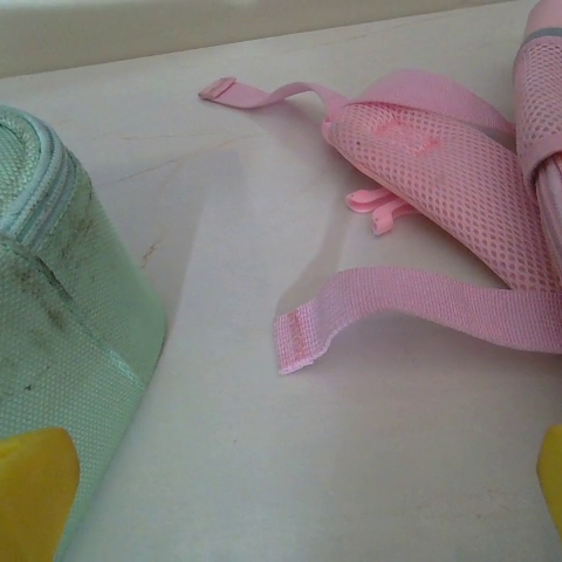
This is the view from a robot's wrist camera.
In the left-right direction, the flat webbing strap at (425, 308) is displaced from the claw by 43 millimeters right.
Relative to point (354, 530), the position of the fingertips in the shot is higher.
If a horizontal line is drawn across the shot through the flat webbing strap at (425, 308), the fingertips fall below it.
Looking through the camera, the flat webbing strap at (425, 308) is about 164 millimeters away.
